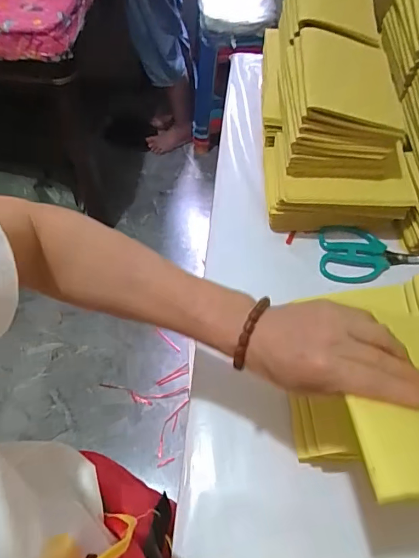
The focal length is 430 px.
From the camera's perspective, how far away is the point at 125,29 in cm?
151.0

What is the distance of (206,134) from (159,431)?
4.303 ft

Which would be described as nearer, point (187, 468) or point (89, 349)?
point (187, 468)

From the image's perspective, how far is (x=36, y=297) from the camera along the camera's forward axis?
5.074 feet

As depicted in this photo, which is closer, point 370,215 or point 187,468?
point 187,468

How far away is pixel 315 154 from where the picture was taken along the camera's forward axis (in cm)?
50.1

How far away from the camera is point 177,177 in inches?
75.95

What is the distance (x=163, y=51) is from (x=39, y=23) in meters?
0.630

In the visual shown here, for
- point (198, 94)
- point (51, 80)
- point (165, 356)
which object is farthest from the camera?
point (198, 94)

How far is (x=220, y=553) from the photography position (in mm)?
373

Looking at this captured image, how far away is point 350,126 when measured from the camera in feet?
1.551

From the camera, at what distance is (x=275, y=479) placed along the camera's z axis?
1.322 feet

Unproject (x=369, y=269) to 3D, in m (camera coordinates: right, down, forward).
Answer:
(0.199, -0.011, 0.532)

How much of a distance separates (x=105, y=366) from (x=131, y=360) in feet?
0.307

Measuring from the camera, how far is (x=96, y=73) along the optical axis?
1.750 metres

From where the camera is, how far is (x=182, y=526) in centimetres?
38.3

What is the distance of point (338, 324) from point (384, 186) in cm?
29.9

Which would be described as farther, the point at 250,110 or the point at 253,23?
the point at 253,23

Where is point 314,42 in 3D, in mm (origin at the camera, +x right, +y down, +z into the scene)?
(132, -296, 536)

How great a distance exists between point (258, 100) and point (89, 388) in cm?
101.8

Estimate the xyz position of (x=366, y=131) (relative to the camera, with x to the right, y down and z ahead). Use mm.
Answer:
(175, -164, 477)

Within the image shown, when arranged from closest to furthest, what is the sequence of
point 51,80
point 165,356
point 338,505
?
point 338,505 < point 51,80 < point 165,356

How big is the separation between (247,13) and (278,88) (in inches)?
49.45
